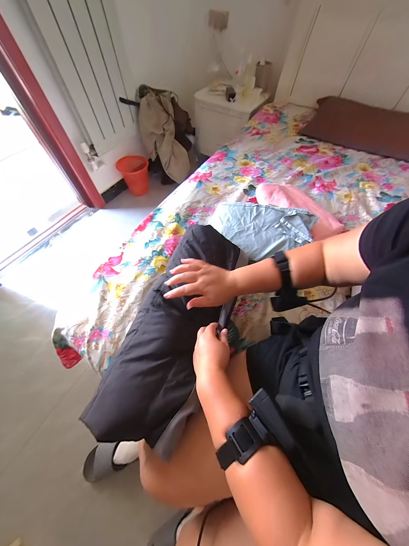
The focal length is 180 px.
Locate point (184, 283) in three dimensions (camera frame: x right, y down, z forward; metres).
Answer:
(-0.041, 0.020, 0.375)

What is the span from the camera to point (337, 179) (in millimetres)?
963

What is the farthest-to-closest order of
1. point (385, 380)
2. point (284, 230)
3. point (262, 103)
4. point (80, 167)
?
point (262, 103) → point (80, 167) → point (284, 230) → point (385, 380)

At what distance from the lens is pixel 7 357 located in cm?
88.4

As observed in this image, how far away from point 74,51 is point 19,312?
1.242m

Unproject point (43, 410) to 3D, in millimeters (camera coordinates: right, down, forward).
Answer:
(-694, 594, 796)

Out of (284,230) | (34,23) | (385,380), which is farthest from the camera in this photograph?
(34,23)

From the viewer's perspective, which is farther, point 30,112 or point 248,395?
point 30,112

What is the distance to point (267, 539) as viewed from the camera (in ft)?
0.579

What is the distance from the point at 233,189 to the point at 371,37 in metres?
1.220

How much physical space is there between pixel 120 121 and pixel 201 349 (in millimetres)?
1406

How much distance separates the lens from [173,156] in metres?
1.329

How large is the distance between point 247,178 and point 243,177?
2.6cm

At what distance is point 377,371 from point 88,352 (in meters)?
0.583

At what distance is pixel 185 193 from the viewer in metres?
0.814

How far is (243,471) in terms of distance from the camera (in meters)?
0.220

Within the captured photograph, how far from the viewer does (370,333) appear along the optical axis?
0.199 m

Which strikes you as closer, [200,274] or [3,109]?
[200,274]

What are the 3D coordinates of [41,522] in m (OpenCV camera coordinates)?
(-0.548, 0.834, 0.619)

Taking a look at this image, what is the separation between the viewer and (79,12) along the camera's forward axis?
718 millimetres

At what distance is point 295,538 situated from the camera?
0.571 feet

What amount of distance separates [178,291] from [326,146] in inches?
53.46

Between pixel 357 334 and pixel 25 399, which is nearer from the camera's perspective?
pixel 357 334
